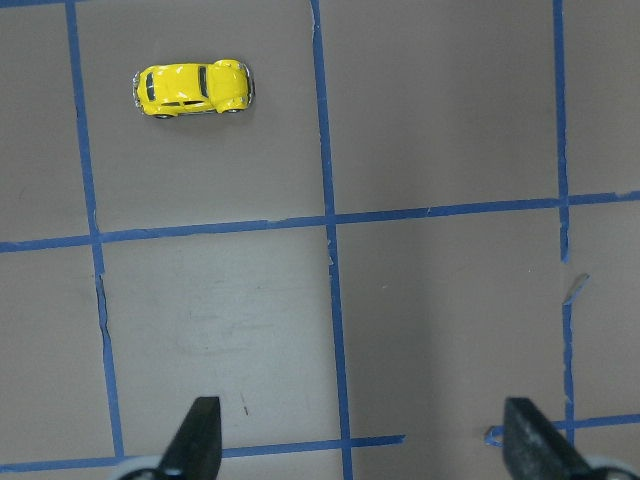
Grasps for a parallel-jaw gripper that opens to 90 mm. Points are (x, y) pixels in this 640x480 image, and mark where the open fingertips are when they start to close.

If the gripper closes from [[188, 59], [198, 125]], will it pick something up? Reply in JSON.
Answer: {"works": true}

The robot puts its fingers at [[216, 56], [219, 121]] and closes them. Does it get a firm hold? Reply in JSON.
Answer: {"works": true}

